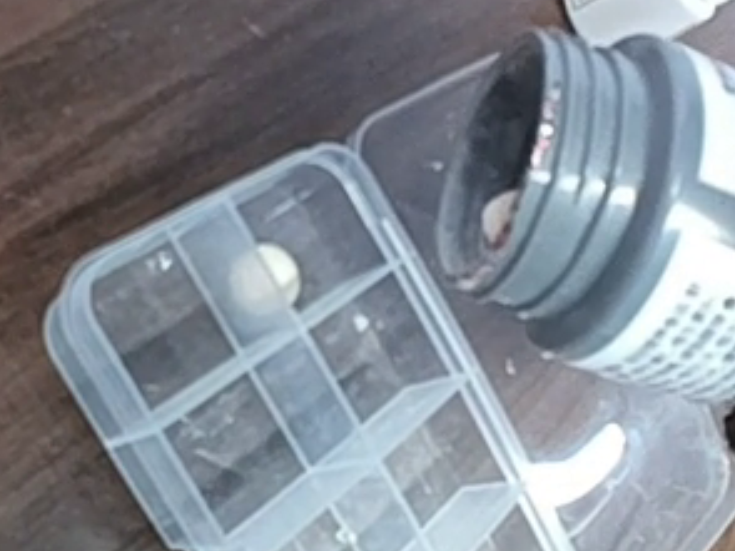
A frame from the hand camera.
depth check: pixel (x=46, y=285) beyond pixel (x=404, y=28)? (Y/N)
N
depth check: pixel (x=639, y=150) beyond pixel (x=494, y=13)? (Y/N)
N
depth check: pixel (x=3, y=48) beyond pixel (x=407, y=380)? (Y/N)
N
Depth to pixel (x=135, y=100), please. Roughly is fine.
Roughly 149 millimetres
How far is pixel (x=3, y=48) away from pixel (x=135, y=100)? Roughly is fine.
Roughly 27 millimetres
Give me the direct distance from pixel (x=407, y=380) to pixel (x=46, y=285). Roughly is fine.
Roughly 74 millimetres
